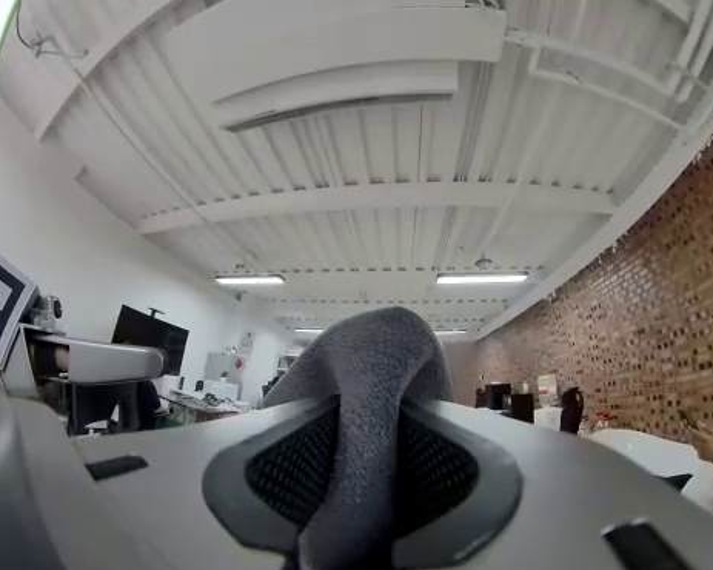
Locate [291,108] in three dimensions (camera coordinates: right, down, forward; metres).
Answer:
(-0.376, -0.981, 1.078)

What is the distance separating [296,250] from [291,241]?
0.749ft

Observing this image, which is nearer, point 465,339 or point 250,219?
point 250,219

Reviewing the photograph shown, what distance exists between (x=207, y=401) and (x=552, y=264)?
5.380 meters

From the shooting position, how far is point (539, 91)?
0.974 metres

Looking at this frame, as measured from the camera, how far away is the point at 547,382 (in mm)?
2477

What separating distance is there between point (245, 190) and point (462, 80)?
2.128m

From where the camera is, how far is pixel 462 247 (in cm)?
276.9

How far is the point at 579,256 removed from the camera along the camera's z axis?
2082mm

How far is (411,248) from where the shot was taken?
2.917 meters

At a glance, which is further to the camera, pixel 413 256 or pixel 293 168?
pixel 413 256

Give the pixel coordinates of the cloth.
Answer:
[365,415]

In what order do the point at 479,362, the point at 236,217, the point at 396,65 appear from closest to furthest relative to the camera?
the point at 396,65 < the point at 236,217 < the point at 479,362

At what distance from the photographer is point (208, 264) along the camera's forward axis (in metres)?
3.692

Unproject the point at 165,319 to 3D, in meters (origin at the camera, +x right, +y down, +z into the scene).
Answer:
(-2.987, 0.563, 3.062)

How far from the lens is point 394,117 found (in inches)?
54.70

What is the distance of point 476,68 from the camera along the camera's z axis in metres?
0.973

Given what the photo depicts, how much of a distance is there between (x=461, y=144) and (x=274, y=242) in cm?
249.4
